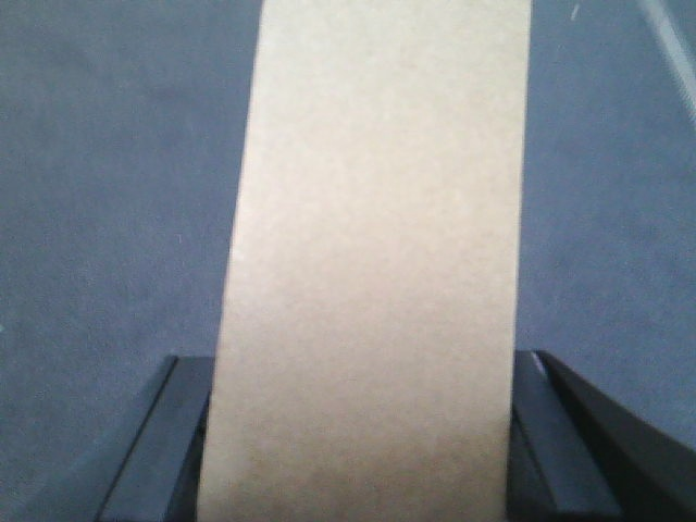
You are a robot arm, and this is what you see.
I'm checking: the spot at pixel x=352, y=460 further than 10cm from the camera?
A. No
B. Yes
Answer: A. No
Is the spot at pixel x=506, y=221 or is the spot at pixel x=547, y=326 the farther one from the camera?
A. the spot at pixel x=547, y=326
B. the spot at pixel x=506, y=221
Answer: A. the spot at pixel x=547, y=326
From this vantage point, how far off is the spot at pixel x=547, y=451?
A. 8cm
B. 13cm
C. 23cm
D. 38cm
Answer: A. 8cm
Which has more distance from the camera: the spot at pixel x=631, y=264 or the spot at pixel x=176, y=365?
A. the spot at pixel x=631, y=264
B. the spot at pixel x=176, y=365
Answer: A. the spot at pixel x=631, y=264
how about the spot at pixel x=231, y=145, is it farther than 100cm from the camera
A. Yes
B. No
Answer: B. No
